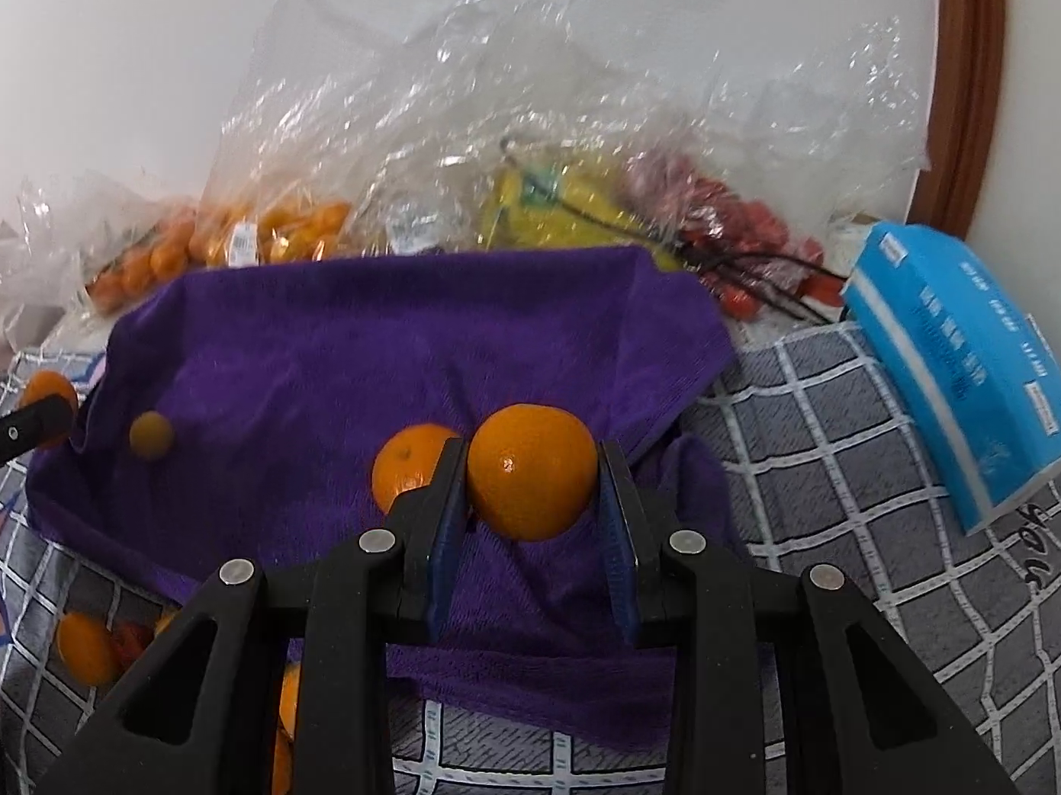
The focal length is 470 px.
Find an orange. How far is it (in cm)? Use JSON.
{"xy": [533, 463], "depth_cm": 10.0}
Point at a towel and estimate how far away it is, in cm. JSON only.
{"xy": [284, 373], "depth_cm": 23.8}
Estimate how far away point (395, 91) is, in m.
0.30
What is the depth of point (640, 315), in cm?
21.2
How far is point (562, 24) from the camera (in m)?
0.18
